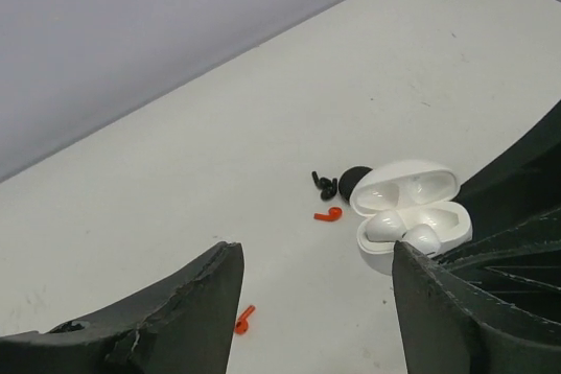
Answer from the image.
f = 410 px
How far should I advance the hand so its fingertips are level with the white charging case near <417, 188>? Answer in a sentence.
Answer:
It's 3.5 cm.
Must the jaws be moved left so they line up with the white charging case?
Answer:
No
How far is the white earbud near <388, 227> laterally from where the fingertips are? Tell me briefly.
Answer:
About 3.0 cm to the right.
How far forward of the tool tip is the white earbud near <388, 227>, along the tool axis? Tell me briefly.
Answer:
1.9 cm.
